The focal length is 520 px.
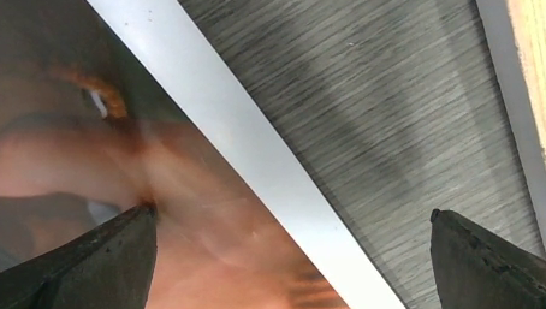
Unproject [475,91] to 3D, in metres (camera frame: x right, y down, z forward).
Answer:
(0.056, -0.017, 0.140)

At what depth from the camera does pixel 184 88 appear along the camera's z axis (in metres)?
0.131

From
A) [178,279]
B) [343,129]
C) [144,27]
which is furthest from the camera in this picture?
[178,279]

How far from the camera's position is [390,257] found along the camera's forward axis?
0.174 metres

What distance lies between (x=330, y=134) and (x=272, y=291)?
0.203 ft

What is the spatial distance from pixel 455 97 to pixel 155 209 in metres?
0.090

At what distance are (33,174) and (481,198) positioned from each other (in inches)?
5.21

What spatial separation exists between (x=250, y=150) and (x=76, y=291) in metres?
0.061

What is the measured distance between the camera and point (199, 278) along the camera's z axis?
0.168 metres

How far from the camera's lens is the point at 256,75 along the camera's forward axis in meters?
0.132

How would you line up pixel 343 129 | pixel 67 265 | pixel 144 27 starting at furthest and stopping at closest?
pixel 343 129 > pixel 144 27 > pixel 67 265

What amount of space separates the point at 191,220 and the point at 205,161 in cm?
2.1

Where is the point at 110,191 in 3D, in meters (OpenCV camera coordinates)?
(-0.045, 0.010, 0.147)

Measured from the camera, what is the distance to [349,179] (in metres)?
0.153

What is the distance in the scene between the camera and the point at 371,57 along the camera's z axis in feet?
0.433

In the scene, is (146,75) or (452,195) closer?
(146,75)

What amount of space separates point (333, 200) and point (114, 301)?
7.0cm

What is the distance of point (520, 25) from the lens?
109 millimetres

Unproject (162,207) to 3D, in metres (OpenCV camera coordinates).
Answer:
(-0.032, 0.015, 0.152)

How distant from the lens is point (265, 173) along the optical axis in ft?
0.485

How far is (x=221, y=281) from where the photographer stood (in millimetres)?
170

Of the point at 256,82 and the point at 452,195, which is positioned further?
the point at 452,195
